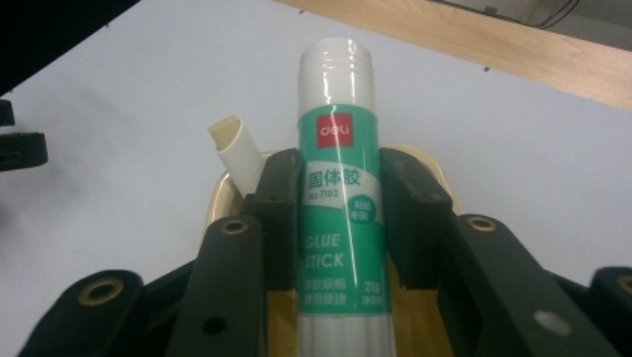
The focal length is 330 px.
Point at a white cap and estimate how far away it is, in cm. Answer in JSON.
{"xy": [336, 67], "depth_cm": 11.3}
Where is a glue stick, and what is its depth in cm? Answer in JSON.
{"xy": [345, 322], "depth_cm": 8.1}
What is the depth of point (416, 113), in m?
0.26
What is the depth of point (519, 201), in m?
0.21
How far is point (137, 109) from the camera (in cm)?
30.3
